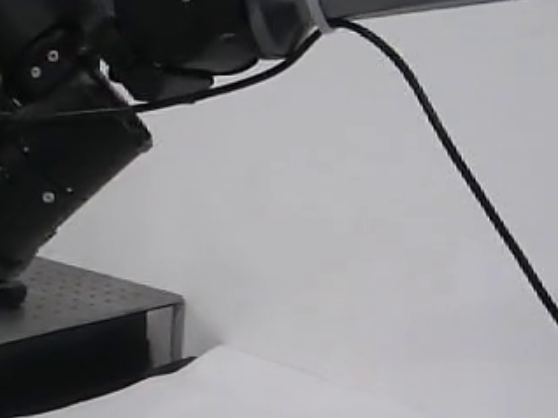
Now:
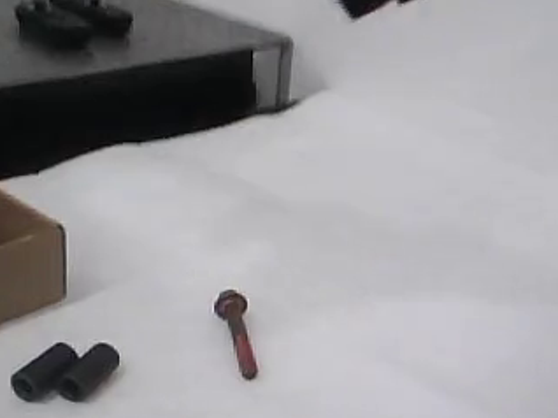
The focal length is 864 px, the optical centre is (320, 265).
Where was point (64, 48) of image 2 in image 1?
out of view
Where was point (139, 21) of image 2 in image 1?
[33, 292]
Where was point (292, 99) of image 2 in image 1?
[186, 356]
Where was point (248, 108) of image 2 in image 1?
[143, 368]
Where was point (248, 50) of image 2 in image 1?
[141, 312]
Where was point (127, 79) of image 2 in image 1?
[20, 351]
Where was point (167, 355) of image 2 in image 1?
out of view
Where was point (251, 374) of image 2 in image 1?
out of view
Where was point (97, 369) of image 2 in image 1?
out of view
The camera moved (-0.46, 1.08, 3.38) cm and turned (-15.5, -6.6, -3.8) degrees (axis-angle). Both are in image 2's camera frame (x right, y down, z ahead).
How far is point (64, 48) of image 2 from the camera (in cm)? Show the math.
Same point in image 1: out of view, so can't triangulate
Depth ≈ 79.5 cm
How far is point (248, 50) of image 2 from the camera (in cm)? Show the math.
Same point in image 1: (141, 312)
Lens distortion: small
Without the rotation = (141, 312) rotated by (15.5, 6.6, 3.8) degrees = (245, 68)
Shift in y = 68 - 50 = 18 px
Pixels from centre = 68 - 265 = -197 px
Depth = (focal length × move down - pixels from centre × move ahead) / shift = (864 × 1.08 - (-197) × 3.38) / 18 = (933.12 - (-665.86)) / 18 = 1598.98 / 18 = 88.8 cm
